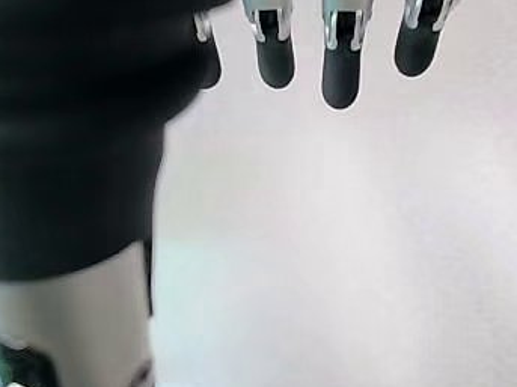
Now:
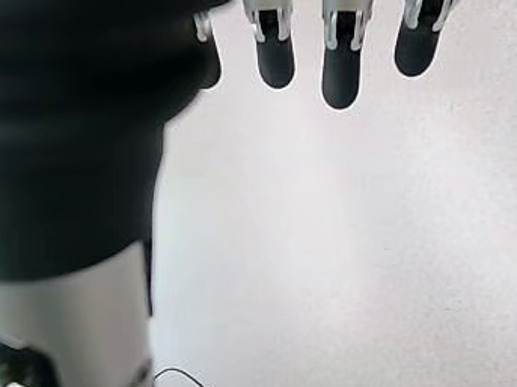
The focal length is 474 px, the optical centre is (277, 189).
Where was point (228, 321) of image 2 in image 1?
[281, 382]
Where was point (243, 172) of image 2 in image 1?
[286, 223]
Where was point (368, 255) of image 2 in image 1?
[425, 303]
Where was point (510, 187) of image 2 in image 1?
out of view
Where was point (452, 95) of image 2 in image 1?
[499, 126]
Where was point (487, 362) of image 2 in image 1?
out of view
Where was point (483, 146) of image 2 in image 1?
out of view
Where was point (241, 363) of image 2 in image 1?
out of view
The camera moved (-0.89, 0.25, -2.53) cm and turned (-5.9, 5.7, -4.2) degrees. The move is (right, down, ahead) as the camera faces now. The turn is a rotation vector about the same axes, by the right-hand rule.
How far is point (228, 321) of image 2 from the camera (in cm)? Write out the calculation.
Same point in image 1: (281, 382)
Lens distortion: small
With the camera's turn undone = (281, 382) rotated by (5.9, -5.7, 4.2) degrees = (222, 326)
Shift in x = 222 - 228 = -6 px, too small to triangulate
Depth ≈ 110.7 cm
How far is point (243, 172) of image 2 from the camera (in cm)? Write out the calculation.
Same point in image 1: (286, 223)
Lens distortion: small
With the camera's turn undone = (286, 223) rotated by (5.9, -5.7, 4.2) degrees = (238, 173)
Shift in x = 238 - 243 = -5 px, too small to triangulate
Depth ≈ 110.8 cm
